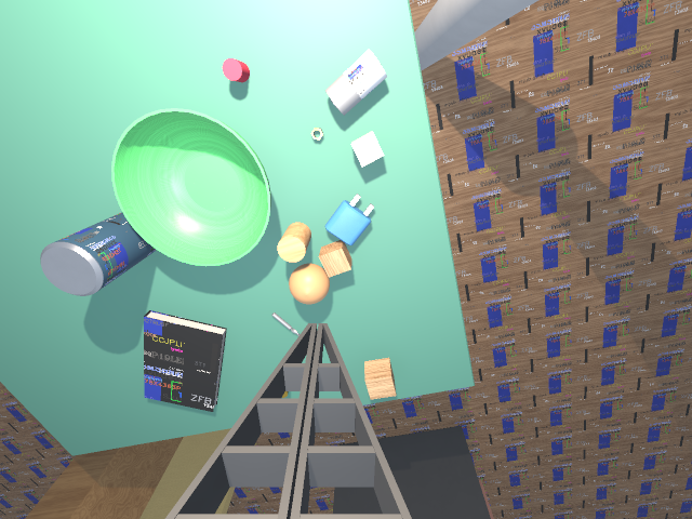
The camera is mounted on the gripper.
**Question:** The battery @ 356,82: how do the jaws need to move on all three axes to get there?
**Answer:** Right 1.9 centimetres; up 9.7 centimetres; forward 29.6 centimetres

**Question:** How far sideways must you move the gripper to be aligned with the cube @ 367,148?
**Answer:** Right 3.3 centimetres

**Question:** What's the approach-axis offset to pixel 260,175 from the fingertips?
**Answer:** Approximately 31.0 centimetres

